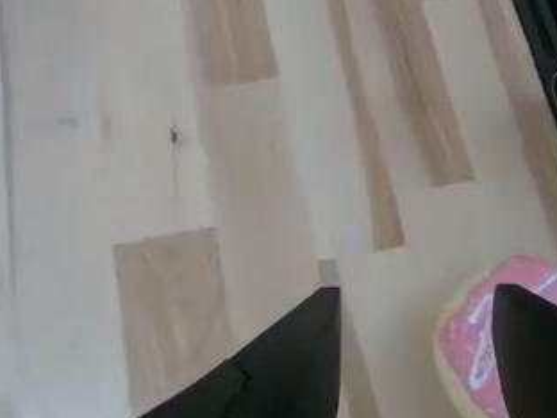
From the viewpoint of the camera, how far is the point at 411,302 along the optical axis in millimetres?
268

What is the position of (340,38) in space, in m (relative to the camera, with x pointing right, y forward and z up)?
(0.034, 0.314, 0.093)

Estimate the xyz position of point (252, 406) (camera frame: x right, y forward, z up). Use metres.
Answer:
(-0.003, 0.063, -0.021)

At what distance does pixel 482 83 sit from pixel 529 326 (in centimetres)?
25.0

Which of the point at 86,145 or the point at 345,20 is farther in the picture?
the point at 345,20

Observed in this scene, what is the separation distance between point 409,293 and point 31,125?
19.9cm

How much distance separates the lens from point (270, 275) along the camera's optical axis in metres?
0.274

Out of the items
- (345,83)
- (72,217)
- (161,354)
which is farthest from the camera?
(345,83)

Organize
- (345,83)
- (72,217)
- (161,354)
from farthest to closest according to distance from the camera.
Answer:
(345,83) > (72,217) > (161,354)

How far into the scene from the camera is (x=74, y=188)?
0.289 m

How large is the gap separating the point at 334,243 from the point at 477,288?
7.2cm

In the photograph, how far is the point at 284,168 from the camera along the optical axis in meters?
0.291

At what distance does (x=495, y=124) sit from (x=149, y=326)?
0.200 meters

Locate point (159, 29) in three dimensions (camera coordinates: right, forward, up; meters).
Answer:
(-0.061, 0.317, 0.094)

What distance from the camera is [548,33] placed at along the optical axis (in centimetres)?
31.5

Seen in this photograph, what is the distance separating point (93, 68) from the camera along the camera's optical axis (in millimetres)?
309

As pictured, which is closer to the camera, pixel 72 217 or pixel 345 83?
pixel 72 217

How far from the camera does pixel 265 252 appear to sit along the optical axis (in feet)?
0.910

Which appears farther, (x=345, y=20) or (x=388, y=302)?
(x=345, y=20)

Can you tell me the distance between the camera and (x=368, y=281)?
0.892ft

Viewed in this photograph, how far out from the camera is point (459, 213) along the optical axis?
0.282 metres

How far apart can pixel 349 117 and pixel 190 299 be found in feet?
0.394

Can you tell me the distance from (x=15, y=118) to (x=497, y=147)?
24.1cm
